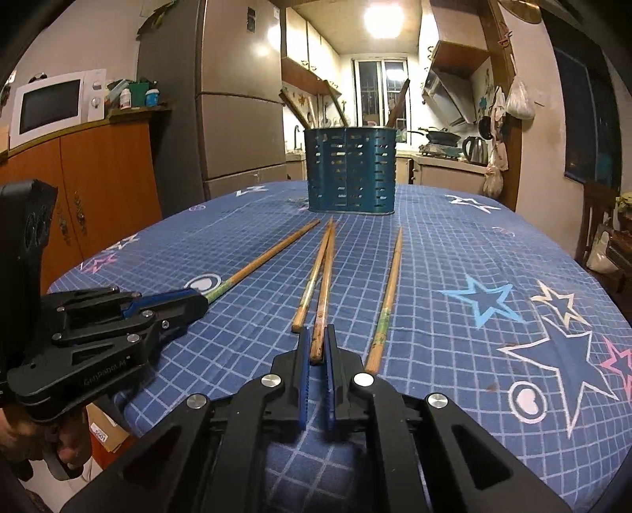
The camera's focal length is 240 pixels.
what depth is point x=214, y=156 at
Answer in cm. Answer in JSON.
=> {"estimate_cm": 79.4}
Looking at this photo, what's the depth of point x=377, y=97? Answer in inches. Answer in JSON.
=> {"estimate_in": 107.4}
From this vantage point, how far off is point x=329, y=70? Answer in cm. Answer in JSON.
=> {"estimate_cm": 216.6}
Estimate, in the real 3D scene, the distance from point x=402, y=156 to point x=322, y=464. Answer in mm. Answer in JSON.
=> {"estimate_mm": 3040}
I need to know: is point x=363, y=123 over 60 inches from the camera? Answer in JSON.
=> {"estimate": true}
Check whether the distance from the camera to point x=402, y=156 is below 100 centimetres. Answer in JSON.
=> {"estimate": false}
